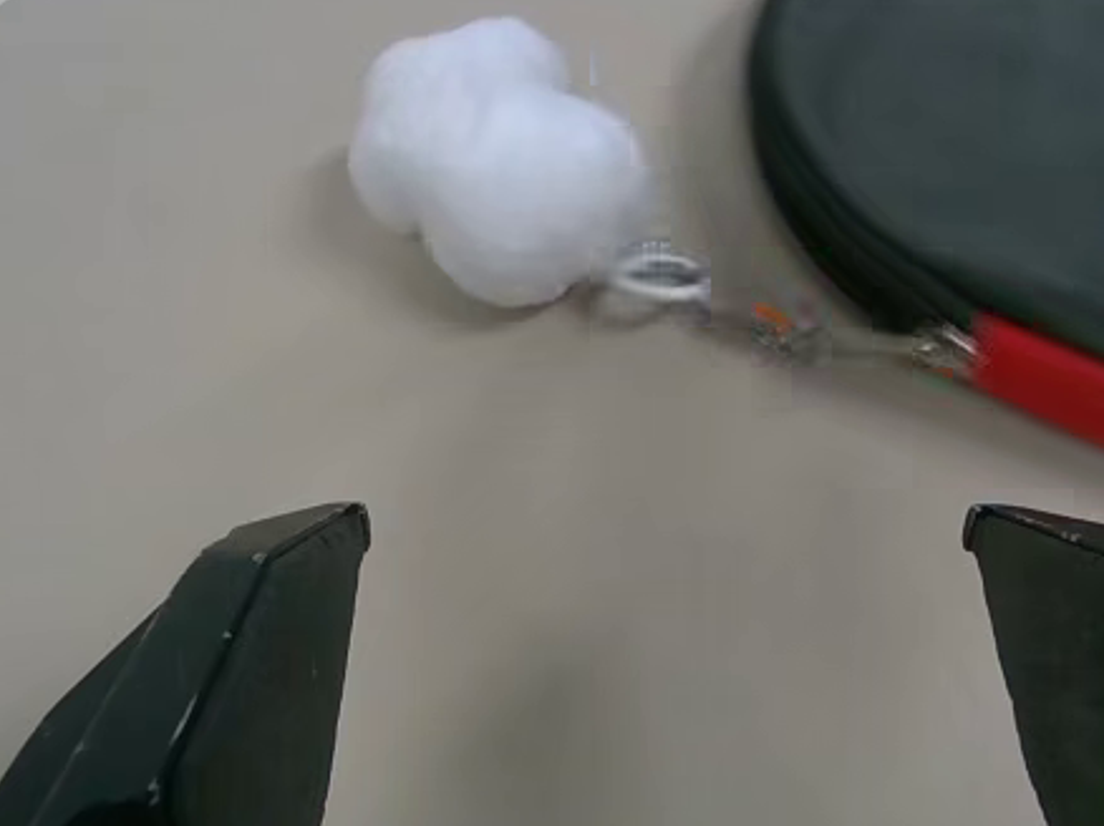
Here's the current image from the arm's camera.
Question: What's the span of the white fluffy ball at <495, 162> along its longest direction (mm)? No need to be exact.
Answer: roughly 57 mm

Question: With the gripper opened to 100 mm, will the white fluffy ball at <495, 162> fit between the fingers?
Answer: yes

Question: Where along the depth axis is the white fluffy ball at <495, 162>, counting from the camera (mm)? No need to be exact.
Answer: roughly 172 mm

